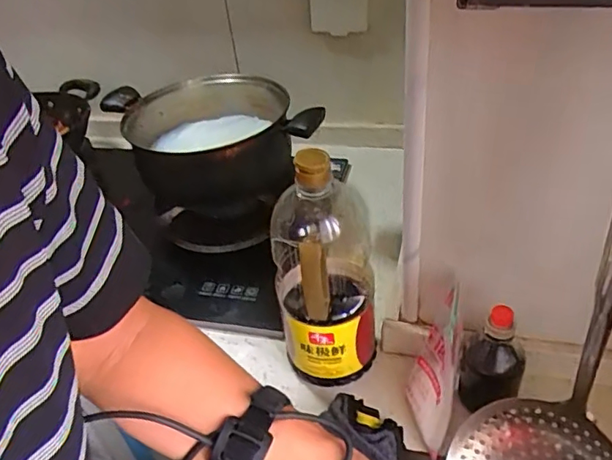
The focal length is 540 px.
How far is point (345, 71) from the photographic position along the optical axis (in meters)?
0.987

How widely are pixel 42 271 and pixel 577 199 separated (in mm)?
492

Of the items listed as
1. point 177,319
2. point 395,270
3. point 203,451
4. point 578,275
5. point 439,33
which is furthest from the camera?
point 395,270

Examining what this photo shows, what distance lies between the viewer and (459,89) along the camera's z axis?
498 millimetres

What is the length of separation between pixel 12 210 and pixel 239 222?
1.880 ft

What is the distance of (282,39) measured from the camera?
97.5 centimetres

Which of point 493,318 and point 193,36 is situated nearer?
point 493,318

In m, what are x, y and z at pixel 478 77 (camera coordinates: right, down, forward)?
(0.155, -0.137, 0.482)

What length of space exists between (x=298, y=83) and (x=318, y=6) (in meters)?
0.160

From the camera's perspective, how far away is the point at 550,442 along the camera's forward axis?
1.671 feet

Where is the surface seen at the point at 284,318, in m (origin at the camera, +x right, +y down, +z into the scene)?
(-0.024, 0.097, 0.589)

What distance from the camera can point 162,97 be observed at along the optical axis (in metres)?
0.854

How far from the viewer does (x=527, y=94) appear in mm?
474

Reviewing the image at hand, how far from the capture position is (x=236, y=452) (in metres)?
0.364

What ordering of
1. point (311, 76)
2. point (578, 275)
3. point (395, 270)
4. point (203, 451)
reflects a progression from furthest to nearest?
point (311, 76)
point (395, 270)
point (578, 275)
point (203, 451)

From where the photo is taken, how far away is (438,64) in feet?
1.595

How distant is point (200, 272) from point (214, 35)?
1.583 ft

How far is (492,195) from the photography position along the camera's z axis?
57.4 centimetres

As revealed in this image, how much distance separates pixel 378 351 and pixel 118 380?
362mm

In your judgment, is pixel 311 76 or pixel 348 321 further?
pixel 311 76

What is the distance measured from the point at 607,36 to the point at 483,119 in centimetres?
13.6

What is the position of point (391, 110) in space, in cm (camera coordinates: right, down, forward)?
(15.8, -22.1, 99.6)
